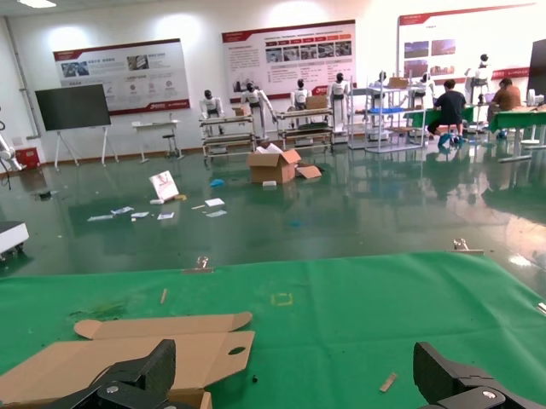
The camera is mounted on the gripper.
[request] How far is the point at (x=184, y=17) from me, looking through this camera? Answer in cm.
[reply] It's 651.9cm away.
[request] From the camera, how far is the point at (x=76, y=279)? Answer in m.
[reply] Roughly 0.771m from the viewpoint.
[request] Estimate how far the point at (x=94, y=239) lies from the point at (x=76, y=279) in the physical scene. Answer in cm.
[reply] That's roughly 284.3cm.
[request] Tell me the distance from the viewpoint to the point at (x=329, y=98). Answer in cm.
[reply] That's 708.5cm.
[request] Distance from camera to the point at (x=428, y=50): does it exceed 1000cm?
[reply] No
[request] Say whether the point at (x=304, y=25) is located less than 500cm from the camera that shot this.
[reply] No
